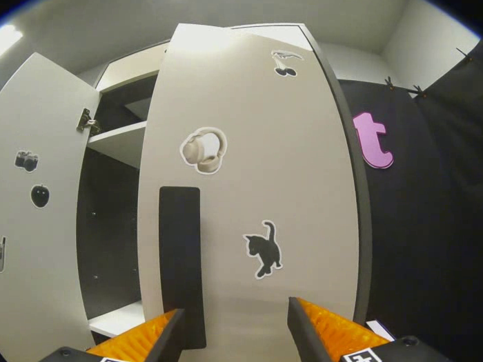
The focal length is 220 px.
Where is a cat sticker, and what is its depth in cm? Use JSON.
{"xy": [263, 249], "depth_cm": 22.0}
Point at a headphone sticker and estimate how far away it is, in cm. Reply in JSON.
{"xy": [203, 150], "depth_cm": 23.0}
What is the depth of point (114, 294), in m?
0.436
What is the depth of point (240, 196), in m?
0.226
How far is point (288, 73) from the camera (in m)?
0.248
